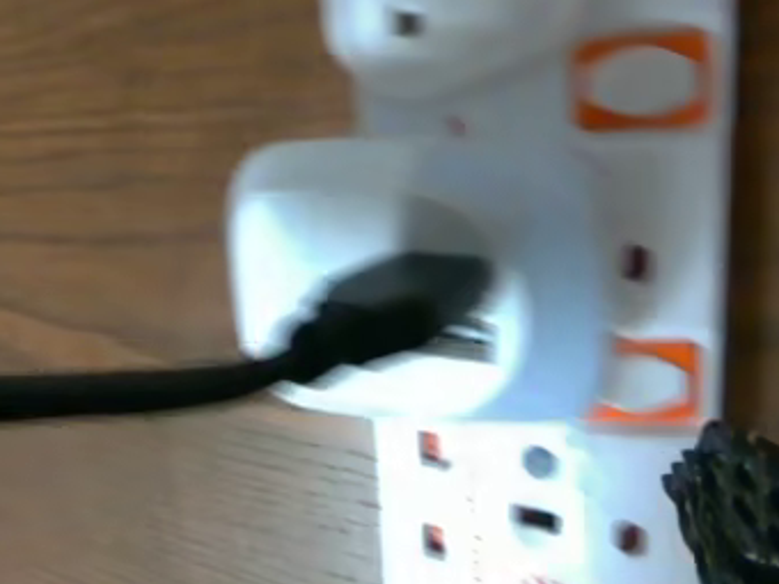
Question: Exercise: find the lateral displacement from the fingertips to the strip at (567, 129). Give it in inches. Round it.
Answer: Right: 2 in

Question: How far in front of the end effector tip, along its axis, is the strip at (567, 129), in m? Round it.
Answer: 0.05 m

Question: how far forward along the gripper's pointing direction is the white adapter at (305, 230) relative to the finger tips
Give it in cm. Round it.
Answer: 4 cm

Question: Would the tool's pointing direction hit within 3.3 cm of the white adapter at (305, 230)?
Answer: Yes

